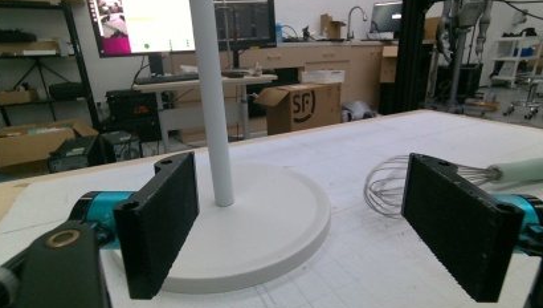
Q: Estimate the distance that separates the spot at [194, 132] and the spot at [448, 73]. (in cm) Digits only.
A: 311.9
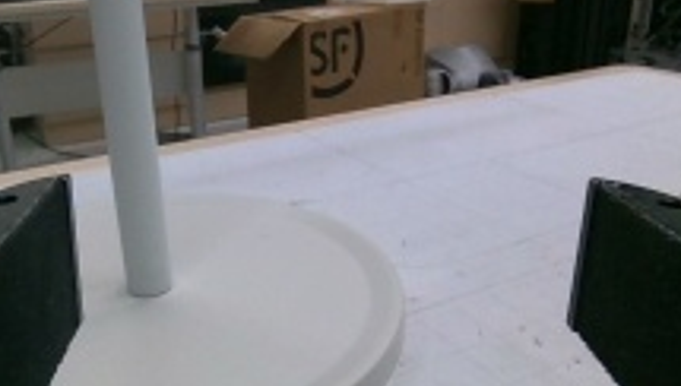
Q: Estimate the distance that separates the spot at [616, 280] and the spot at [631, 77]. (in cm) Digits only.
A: 65.1
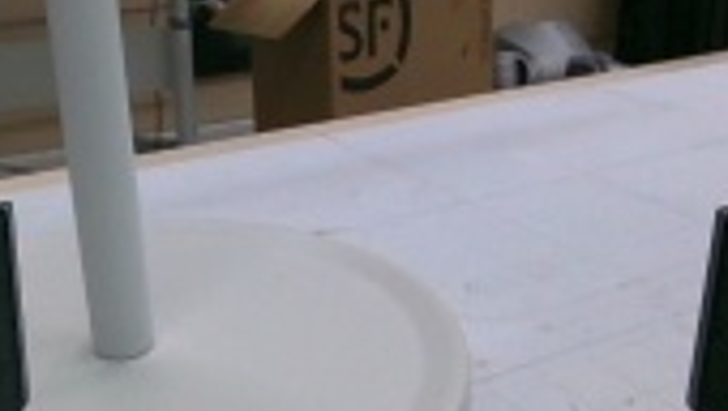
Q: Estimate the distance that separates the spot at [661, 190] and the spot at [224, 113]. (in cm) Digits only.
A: 251.2
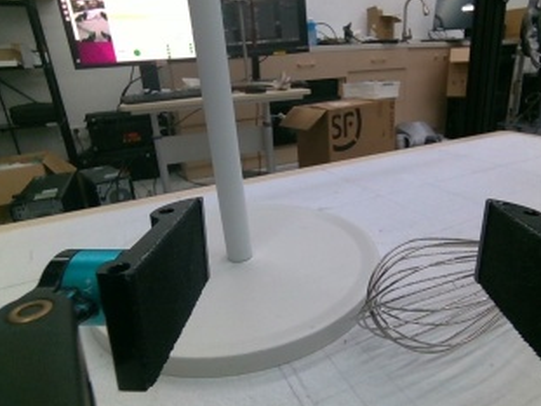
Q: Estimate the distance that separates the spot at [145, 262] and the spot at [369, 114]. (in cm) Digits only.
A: 206.8
